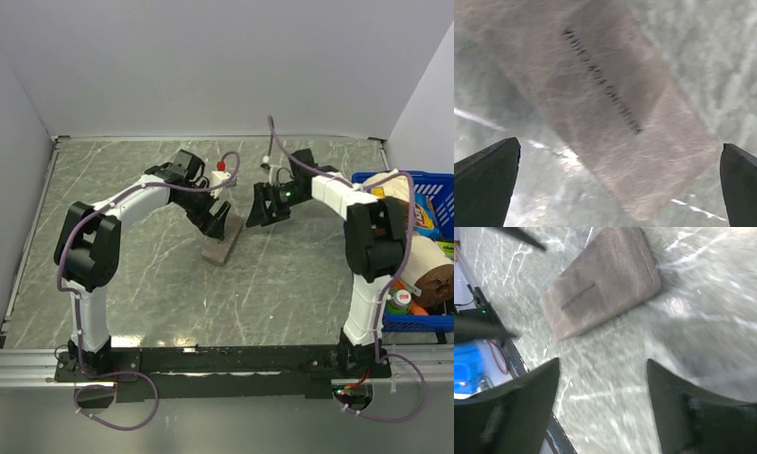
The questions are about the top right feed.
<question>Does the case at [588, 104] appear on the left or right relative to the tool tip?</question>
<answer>left</answer>
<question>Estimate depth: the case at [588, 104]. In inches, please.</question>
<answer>7.0in</answer>
